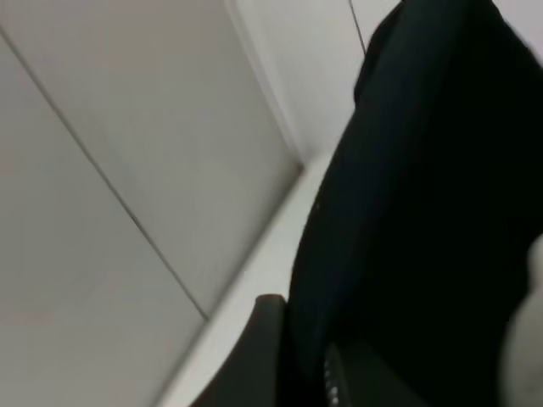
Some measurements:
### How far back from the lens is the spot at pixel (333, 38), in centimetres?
75.5 centimetres

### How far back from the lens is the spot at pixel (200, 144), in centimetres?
74.6 centimetres

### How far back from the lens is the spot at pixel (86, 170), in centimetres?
59.6 centimetres

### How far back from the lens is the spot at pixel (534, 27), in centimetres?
62.5 centimetres

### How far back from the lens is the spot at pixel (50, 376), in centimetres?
57.2 centimetres

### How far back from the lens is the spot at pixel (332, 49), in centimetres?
76.9 centimetres

